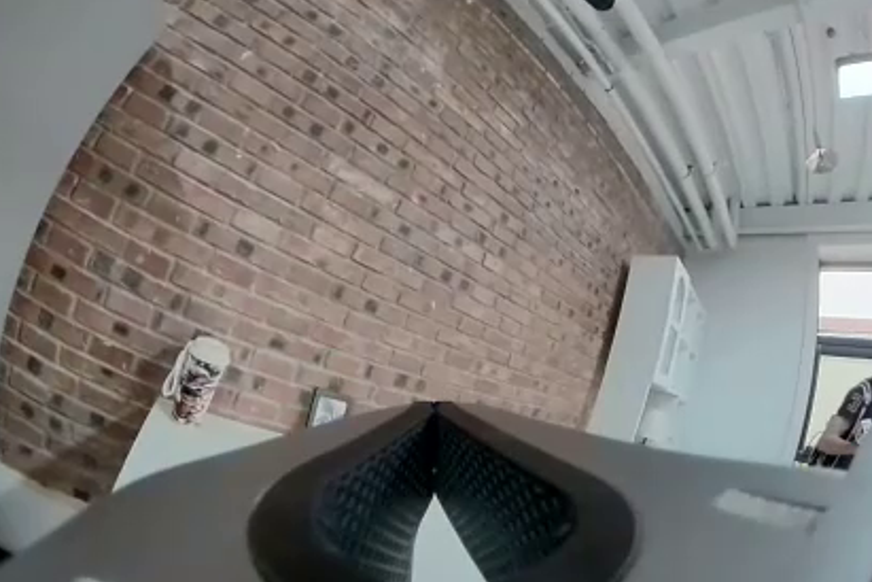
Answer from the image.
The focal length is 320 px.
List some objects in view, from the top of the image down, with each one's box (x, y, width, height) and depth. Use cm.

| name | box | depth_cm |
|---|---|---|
| white cabinet | [588, 257, 116, 191] | 129.0 |
| small picture frame | [308, 389, 42, 38] | 75.6 |

